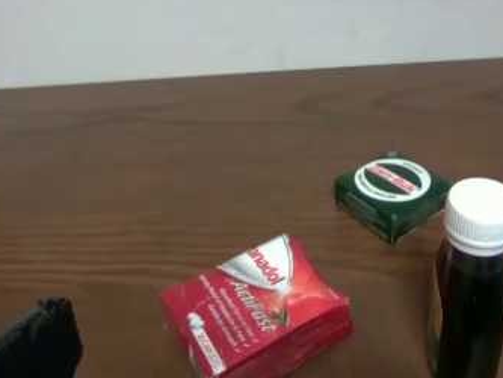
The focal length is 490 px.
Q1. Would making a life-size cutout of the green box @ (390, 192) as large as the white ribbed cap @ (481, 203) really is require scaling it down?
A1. yes

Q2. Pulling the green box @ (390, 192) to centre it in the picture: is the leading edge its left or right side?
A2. left

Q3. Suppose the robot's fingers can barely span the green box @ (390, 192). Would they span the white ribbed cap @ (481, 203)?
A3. yes

